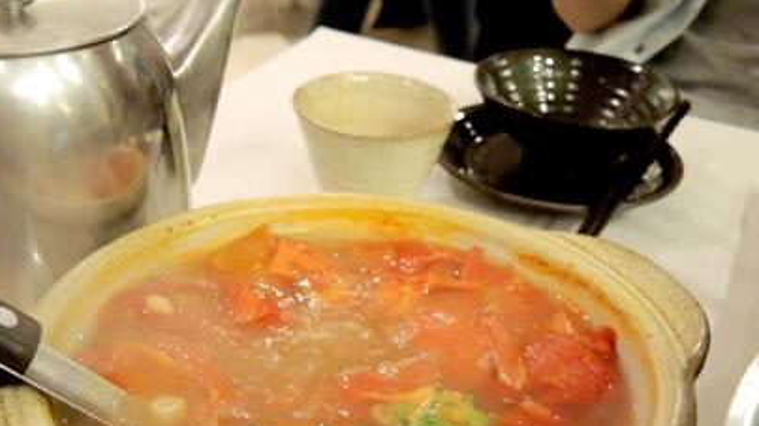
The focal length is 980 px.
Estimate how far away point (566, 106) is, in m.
0.543
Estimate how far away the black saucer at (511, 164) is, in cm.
58.1
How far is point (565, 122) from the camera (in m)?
0.543
